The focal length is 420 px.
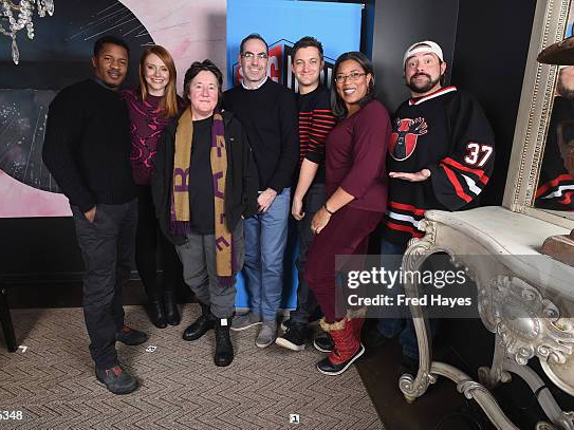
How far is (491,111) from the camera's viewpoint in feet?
6.28

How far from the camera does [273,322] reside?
2.55 m

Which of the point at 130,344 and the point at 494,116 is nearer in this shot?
the point at 494,116

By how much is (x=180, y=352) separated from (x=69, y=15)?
2400 millimetres

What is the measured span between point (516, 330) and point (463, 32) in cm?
168

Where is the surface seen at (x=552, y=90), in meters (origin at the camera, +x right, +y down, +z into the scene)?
(0.92, -0.43, 1.48)

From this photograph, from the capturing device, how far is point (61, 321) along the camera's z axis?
269 cm

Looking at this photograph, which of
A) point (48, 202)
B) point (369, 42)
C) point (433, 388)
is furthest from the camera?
point (48, 202)

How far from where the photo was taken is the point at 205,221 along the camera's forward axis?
2127 mm

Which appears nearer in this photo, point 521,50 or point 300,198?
point 521,50

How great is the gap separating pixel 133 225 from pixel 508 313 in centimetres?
174

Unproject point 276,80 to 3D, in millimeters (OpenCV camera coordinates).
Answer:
(-68, -852, 2644)

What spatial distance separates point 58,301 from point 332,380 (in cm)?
207

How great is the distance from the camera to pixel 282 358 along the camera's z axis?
2334 millimetres

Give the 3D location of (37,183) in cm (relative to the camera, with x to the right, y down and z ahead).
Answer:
(-185, -24, 305)

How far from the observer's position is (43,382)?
6.74ft

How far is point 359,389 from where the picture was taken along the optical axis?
2080 millimetres

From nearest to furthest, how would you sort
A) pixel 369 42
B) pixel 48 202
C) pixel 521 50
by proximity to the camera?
pixel 521 50 → pixel 369 42 → pixel 48 202

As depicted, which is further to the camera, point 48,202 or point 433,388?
point 48,202

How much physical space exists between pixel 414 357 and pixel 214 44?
2447 millimetres

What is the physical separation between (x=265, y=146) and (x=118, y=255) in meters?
0.97

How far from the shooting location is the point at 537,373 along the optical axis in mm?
1635

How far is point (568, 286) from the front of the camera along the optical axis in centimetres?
99
